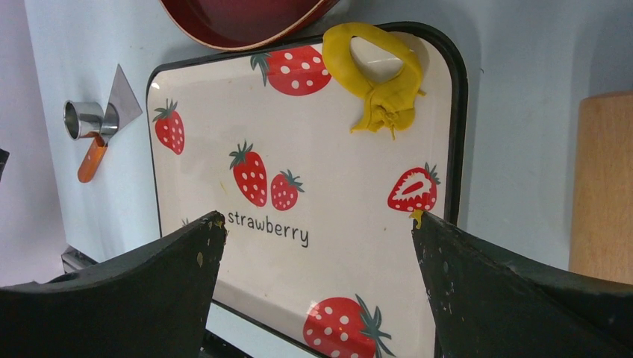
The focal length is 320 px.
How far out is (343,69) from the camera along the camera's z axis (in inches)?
8.67

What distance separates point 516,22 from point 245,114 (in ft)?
0.732

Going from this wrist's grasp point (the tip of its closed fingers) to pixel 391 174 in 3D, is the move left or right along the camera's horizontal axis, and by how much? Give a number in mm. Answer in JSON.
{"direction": "right", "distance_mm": 52}

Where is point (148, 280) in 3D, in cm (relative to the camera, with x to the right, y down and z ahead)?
(-4.4, 2.6, 8.3)

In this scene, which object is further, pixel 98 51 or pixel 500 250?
pixel 98 51

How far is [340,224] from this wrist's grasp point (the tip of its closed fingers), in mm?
115

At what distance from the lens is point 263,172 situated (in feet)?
0.997

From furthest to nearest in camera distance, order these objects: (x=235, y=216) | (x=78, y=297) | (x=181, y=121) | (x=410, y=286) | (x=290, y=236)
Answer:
(x=181, y=121) → (x=235, y=216) → (x=290, y=236) → (x=410, y=286) → (x=78, y=297)

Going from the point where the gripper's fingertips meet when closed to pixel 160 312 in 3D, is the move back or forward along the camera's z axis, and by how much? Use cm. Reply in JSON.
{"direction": "back", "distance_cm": 6.0}

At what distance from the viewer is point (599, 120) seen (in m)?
0.133

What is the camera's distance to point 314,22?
243mm

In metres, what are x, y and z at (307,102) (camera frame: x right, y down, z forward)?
(-0.010, -0.063, 0.261)

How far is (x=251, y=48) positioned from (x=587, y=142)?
238 millimetres

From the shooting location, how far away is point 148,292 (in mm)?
83

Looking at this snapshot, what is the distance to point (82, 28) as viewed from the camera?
48.8 centimetres

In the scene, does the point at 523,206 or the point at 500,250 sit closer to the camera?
the point at 500,250

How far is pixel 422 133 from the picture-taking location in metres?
0.210

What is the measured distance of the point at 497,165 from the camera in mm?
188

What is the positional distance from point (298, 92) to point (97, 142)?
403mm

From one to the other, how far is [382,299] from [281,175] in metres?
0.134

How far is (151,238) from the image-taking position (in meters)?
0.468

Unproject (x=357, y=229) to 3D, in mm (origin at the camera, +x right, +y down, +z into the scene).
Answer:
(30, 38, 252)

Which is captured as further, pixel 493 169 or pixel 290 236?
pixel 290 236

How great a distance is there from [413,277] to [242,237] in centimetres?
18.3

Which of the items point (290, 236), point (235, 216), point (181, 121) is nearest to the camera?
point (290, 236)

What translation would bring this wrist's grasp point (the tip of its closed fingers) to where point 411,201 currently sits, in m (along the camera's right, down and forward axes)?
(0.064, -0.002, 0.073)

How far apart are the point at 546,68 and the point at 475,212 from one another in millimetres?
88
